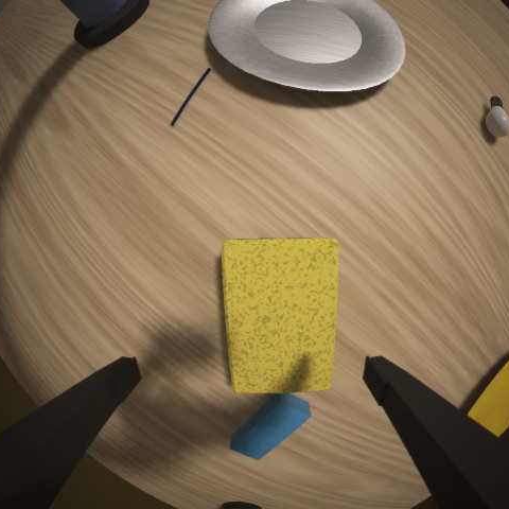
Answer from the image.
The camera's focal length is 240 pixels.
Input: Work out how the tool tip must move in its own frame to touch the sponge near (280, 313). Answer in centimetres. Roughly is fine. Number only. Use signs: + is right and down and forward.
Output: (+1, -1, +5)
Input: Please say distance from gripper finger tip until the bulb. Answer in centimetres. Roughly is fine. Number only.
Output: 27
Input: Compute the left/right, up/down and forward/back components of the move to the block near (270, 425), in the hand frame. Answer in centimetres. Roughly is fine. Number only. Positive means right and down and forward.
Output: (+1, +9, +6)
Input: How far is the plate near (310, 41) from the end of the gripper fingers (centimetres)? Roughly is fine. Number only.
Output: 22
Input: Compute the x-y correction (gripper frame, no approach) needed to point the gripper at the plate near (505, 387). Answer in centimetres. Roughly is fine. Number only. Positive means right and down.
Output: (+31, +14)
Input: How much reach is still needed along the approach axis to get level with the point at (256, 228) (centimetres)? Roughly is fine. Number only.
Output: 8
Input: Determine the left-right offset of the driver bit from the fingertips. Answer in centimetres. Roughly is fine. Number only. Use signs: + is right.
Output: -5
